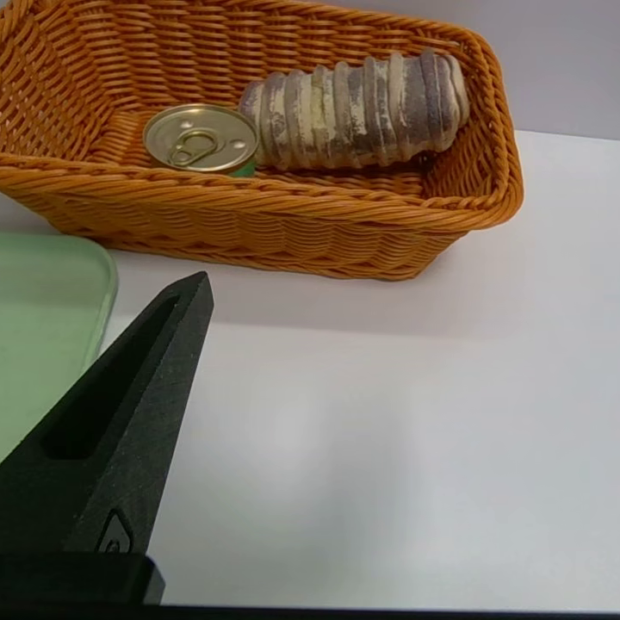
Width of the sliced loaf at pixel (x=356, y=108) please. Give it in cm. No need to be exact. 7 cm
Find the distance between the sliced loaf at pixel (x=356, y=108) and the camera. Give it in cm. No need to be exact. 35 cm
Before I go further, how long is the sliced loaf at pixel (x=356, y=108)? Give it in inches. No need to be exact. 5 in
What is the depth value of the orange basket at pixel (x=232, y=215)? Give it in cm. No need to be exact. 29 cm
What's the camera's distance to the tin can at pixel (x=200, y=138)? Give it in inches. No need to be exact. 13 in
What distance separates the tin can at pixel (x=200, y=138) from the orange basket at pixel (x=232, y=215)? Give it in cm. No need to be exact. 8 cm
